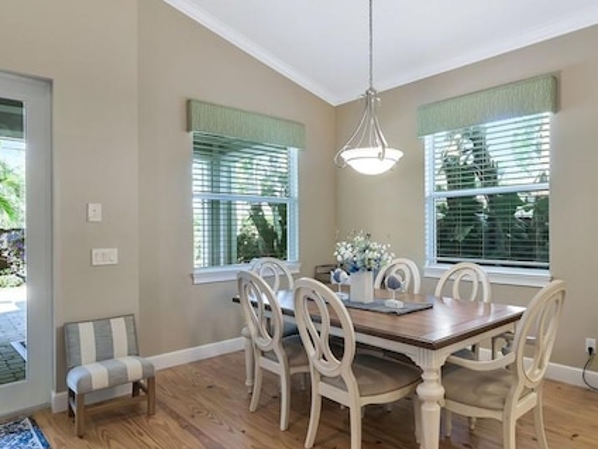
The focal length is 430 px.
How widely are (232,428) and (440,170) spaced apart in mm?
2959

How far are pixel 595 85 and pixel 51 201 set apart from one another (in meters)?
4.08

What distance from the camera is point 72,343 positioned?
317 cm

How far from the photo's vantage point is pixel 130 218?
352cm

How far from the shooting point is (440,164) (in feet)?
13.8

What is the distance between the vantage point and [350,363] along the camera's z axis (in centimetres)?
221

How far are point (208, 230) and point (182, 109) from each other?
1.16m

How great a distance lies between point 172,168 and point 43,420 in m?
2.16

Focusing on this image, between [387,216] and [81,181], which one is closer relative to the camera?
[81,181]

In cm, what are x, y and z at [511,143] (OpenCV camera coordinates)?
(188, -72, 361)

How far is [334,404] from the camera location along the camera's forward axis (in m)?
3.14

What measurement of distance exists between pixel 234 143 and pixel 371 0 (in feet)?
6.32

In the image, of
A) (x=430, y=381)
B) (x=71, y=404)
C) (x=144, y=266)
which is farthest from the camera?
(x=144, y=266)

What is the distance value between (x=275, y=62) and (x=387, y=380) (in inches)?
143

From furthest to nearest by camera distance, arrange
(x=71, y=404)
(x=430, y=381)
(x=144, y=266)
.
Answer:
(x=144, y=266), (x=71, y=404), (x=430, y=381)

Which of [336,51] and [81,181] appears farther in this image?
[336,51]

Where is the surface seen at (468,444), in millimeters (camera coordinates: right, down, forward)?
(1010, 1302, 2425)

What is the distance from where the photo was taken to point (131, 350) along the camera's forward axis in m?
3.36

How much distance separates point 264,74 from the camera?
4740mm

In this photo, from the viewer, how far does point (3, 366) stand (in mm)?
3189

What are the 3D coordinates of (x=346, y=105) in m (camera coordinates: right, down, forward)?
(0.59, -1.44, 5.22)

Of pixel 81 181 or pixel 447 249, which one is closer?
pixel 81 181

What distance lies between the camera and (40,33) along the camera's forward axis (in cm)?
319
